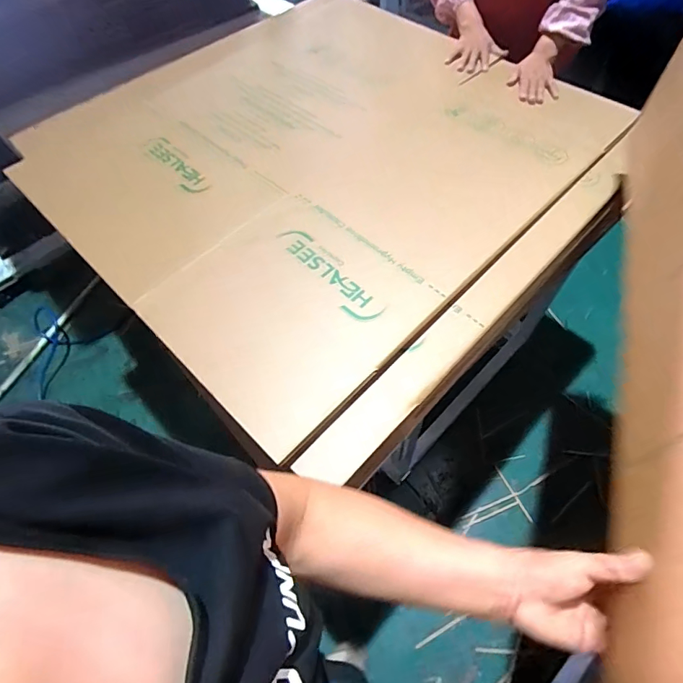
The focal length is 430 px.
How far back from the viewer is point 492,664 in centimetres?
120.0

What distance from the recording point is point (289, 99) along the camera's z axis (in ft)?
3.43

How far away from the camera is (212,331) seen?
2.389 feet

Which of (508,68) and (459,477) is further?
(459,477)

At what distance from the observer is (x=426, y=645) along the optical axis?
1.25 metres

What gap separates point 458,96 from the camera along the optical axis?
1.07 metres

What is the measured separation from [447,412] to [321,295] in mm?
826

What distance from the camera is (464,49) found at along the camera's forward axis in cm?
115.5

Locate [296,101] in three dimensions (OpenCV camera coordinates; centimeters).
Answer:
(-10.9, -58.7, 103.5)

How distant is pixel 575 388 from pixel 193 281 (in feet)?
4.69

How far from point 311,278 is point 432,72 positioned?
0.76 meters

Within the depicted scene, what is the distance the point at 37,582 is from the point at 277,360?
1.745ft

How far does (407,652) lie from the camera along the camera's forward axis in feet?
4.13

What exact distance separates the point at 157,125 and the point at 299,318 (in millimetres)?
606

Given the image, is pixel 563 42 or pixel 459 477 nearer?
pixel 563 42

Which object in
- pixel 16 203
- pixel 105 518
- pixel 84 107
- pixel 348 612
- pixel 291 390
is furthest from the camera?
pixel 16 203

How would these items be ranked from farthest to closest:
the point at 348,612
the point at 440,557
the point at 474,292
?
1. the point at 348,612
2. the point at 474,292
3. the point at 440,557

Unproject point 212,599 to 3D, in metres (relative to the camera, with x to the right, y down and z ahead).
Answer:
(-0.062, 0.126, 0.215)

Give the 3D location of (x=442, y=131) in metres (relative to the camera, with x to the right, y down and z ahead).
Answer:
(0.236, -0.490, 0.980)

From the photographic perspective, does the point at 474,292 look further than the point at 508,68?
No

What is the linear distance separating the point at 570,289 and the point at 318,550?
1570 millimetres

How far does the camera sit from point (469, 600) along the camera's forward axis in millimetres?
376

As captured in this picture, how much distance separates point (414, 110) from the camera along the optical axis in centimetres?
101.8
